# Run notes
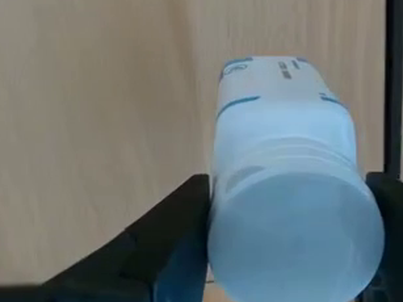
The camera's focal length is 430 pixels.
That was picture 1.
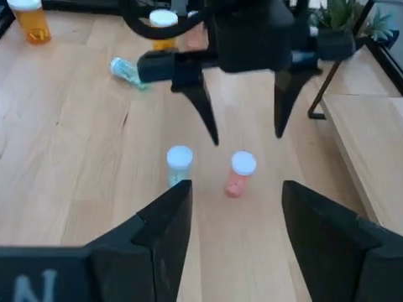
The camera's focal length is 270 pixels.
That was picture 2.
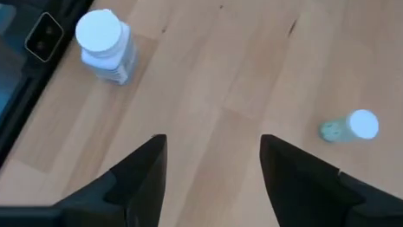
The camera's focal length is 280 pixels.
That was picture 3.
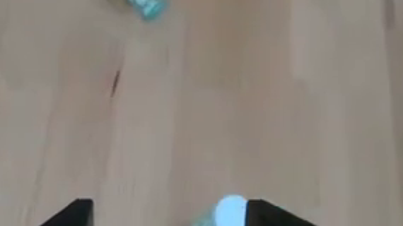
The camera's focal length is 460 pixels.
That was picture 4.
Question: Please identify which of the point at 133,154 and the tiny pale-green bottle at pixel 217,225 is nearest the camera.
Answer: the tiny pale-green bottle at pixel 217,225

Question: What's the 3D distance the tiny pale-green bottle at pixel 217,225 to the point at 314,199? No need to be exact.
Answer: 125mm

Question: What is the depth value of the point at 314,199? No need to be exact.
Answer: 362mm

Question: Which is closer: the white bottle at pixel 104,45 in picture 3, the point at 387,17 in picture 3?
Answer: the white bottle at pixel 104,45 in picture 3

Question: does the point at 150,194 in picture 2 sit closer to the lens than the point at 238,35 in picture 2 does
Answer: no

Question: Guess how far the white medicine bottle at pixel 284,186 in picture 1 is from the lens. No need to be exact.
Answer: 86mm

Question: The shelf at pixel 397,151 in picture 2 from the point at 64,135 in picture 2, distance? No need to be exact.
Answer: 431mm

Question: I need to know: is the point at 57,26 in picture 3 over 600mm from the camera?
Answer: no

